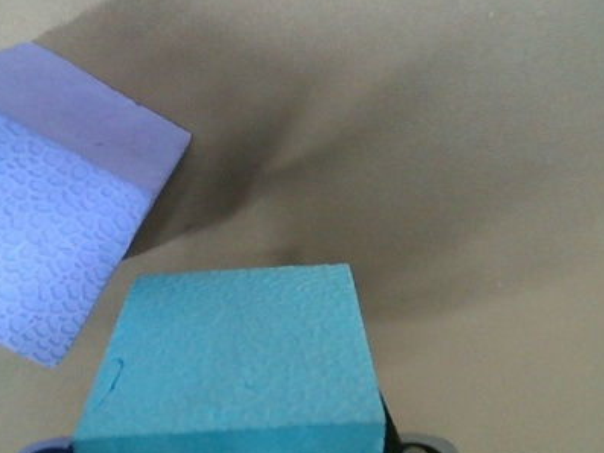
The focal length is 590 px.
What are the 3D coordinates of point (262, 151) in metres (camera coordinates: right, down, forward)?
(-0.013, -0.025, 0.192)

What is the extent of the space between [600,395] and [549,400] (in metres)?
0.02

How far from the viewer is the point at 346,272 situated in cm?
16.0

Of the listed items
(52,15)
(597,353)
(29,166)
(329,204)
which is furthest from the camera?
(597,353)

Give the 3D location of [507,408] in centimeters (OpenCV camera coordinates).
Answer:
(8.1, 7.2, 24.0)

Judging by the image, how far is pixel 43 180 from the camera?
0.14 metres

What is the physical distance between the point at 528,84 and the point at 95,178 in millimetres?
132

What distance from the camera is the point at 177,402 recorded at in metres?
0.12

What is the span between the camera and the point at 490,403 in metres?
0.24

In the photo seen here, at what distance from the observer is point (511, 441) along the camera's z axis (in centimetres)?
24.8

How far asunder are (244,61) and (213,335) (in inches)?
3.44

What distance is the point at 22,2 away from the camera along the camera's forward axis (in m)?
0.17

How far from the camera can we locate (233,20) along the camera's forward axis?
17.3 cm

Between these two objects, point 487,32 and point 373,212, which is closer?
point 487,32

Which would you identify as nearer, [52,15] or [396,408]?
[52,15]

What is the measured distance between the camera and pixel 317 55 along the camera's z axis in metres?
0.18

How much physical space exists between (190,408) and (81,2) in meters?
0.12

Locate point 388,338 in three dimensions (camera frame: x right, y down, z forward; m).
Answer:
(0.032, 0.041, 0.225)

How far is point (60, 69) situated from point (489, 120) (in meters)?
0.13

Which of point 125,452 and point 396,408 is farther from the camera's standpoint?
point 396,408

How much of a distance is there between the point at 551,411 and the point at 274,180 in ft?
0.48

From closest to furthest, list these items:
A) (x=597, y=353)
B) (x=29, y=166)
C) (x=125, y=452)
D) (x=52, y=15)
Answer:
1. (x=125, y=452)
2. (x=29, y=166)
3. (x=52, y=15)
4. (x=597, y=353)

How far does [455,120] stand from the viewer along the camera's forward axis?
0.19 meters
